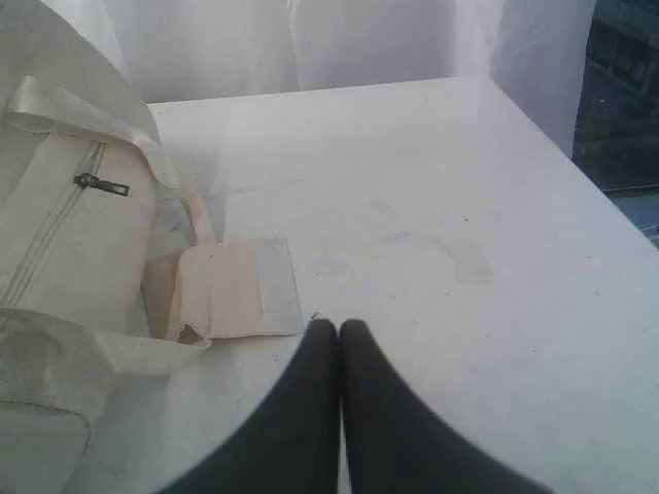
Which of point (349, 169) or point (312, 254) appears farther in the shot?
point (349, 169)

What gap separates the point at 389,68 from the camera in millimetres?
719

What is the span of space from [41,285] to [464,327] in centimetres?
23.8

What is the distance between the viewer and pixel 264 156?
50.9cm

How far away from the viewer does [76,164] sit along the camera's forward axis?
290 mm

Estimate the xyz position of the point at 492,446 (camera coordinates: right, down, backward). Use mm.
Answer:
(82, 110, -256)

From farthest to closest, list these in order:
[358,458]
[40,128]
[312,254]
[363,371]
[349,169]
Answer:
[349,169], [312,254], [40,128], [363,371], [358,458]

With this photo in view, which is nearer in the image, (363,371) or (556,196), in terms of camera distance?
(363,371)

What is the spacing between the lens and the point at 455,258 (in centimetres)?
37.1

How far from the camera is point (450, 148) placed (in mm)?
504

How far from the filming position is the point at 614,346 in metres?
0.302

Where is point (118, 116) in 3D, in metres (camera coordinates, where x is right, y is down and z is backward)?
(-0.132, -0.069, -0.323)

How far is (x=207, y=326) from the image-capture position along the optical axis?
0.329m

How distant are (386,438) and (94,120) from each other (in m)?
0.278

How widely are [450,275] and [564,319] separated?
0.076 m

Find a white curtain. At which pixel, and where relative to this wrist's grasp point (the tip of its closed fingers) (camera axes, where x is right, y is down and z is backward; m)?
[308,40], offset (-0.028, -0.286, -0.576)

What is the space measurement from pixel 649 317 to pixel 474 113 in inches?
12.13

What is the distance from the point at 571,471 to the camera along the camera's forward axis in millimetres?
244
